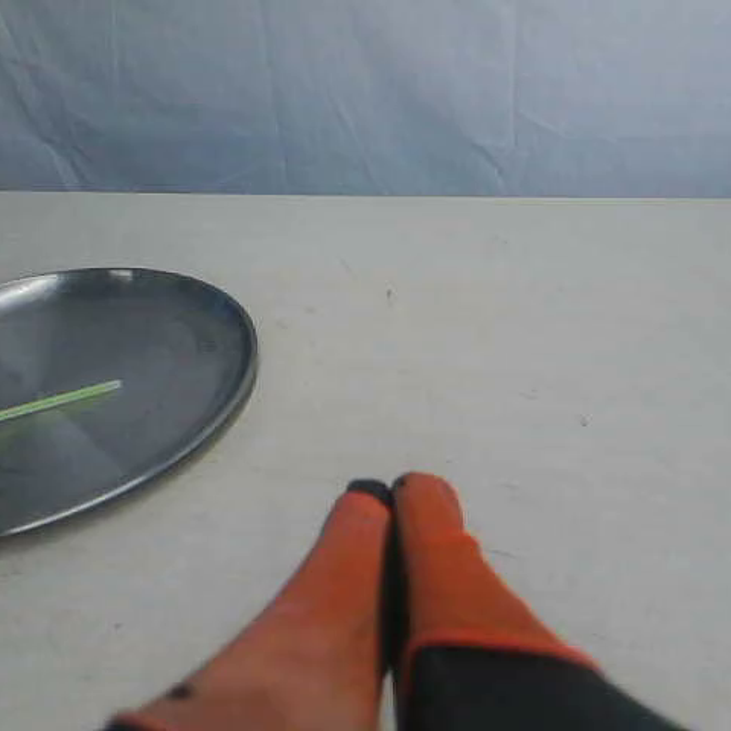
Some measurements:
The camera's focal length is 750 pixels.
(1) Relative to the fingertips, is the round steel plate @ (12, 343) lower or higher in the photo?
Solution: Higher.
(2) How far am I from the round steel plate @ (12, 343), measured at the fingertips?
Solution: 17.5 in.
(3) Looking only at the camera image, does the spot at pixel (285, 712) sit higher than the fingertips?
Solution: No.
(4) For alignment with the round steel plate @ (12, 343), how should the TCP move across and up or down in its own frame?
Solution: Left 9.5 in, down 4.1 in.
